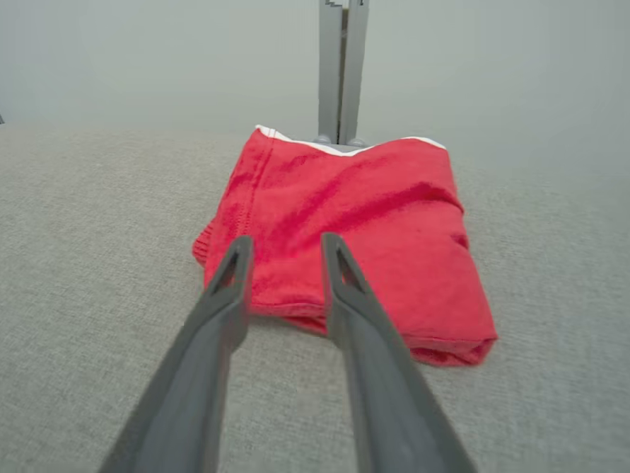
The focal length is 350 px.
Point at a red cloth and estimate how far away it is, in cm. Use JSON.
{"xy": [373, 195], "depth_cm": 22.6}
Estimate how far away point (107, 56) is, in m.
0.76
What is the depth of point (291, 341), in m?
0.19
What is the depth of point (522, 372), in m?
0.17
